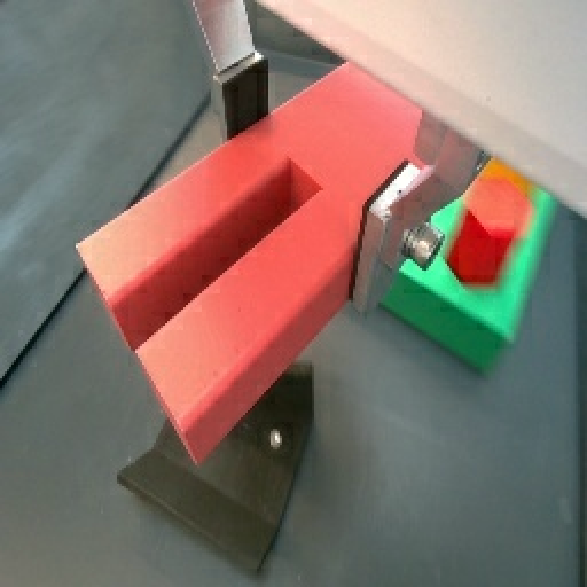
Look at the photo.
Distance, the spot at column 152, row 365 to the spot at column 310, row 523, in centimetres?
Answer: Around 21.8 cm.
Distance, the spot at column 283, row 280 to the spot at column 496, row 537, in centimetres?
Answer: Around 25.8 cm.
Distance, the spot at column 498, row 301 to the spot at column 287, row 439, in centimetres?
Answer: Around 19.7 cm.
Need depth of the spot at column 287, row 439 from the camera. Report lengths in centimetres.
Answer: Around 30.2 cm.
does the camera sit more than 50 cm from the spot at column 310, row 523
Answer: No.
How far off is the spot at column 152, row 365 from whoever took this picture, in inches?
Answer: Approximately 4.2 in.
